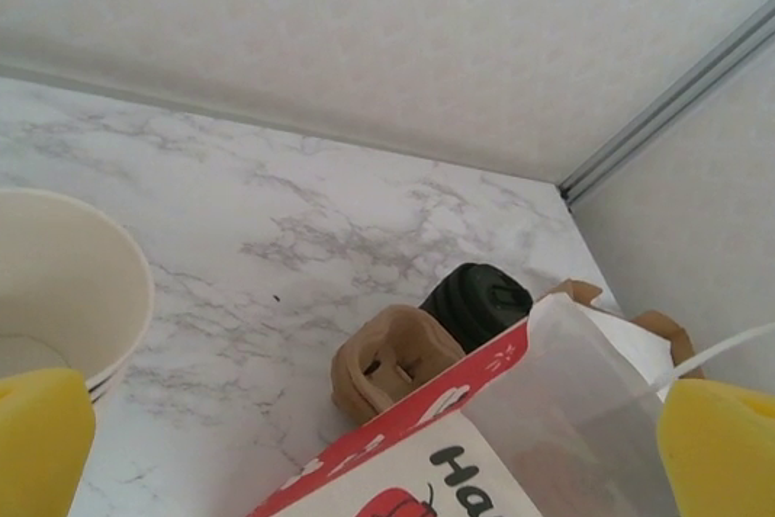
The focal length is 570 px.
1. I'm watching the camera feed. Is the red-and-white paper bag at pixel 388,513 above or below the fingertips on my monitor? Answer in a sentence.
In the picture, the red-and-white paper bag at pixel 388,513 is below the fingertips.
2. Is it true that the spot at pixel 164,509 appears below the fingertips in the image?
Yes.
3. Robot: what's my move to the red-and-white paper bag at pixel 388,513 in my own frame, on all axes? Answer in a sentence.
For the jaws to reach the red-and-white paper bag at pixel 388,513, they need to travel 0.005 m to the right, 0.149 m down and 0.079 m forward.
